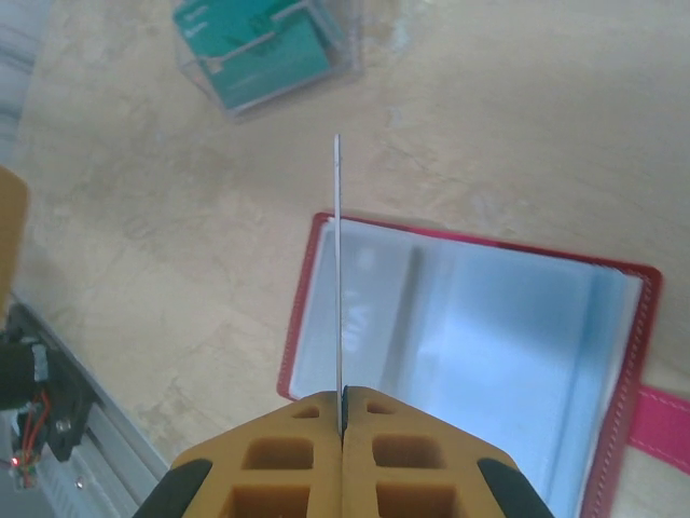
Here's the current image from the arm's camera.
Prompt: Of the two, point (475, 81) and point (560, 264), which one is farther back?
Response: Point (475, 81)

Prompt: Tell me which of point (87, 29) and point (367, 290) is more distant from the lens.
Response: Point (87, 29)

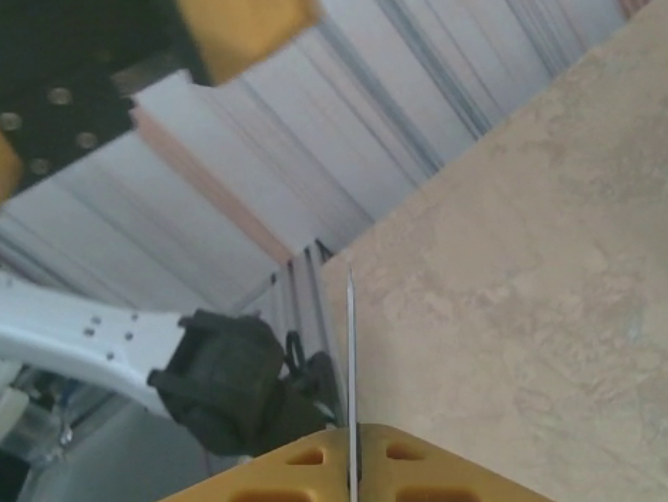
Prompt: Of the two, point (379, 411) and point (324, 213), which one is farther back?
Response: Point (324, 213)

Prompt: Tell me which of point (381, 110) and point (569, 305) is more distant from the lens.
Response: Point (381, 110)

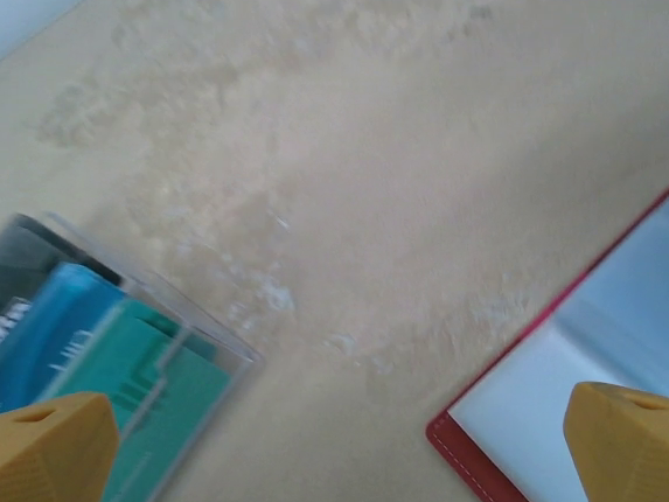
Prompt: Of the two, point (248, 6) and point (666, 55), which one is farther back?
Response: Point (248, 6)

Prompt: Tell me which of point (437, 248) and point (417, 102) is more distant from the lens.
Response: Point (417, 102)

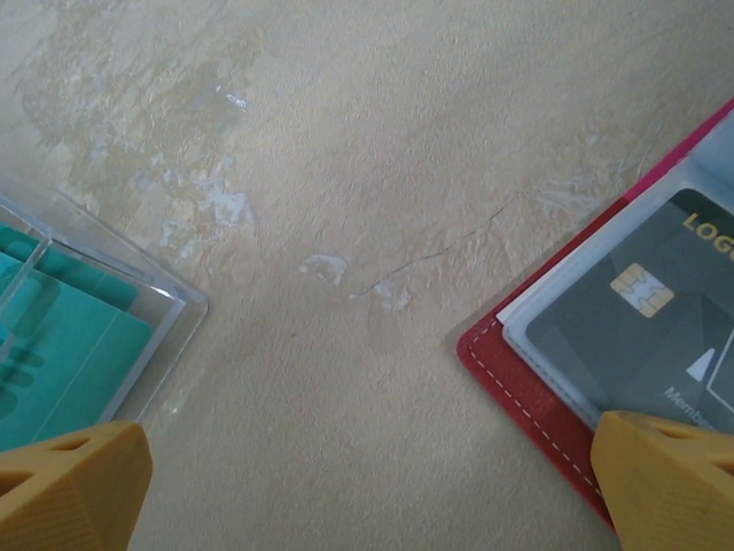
Prompt: Of the two, point (131, 402) and point (188, 72), which one is farther back?
Response: Point (188, 72)

Prompt: Tell me which of point (41, 53) and point (514, 338) is more distant from the lens.
Response: Point (41, 53)

